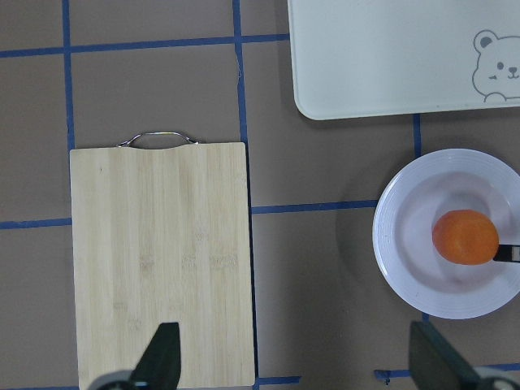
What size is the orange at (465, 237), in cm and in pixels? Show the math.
Physical size ≈ 6.8 cm
Edges: (465, 210), (465, 264)
Size in pixels = 264 − 210 = 54 px
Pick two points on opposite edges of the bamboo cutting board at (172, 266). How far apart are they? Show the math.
Physical size ≈ 24.3 cm
Edges: (74, 270), (249, 264)
Size in pixels = √((249 − 74)² + (270 − 264)²) = 175 px
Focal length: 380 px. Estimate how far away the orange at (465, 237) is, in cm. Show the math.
Depth = focal length × physical size ÷ size in pixels = 380 × 6.8 ÷ 54 = 47.9 cm
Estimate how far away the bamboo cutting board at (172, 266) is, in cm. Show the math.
Depth = focal length × physical size ÷ size in pixels = 380 × 24.3 ÷ 175 = 52.8 cm
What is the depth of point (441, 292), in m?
0.500
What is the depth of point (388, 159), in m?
0.524
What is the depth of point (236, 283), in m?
0.518
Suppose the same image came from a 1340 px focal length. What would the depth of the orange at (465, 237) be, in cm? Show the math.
Depth = focal length × physical size ÷ size in pixels = 1340 × 6.8 ÷ 54 = 168.7 cm
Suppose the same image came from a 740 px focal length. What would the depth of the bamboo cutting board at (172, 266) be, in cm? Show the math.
Depth = focal length × physical size ÷ size in pixels = 740 × 24.3 ÷ 175 = 102.8 cm
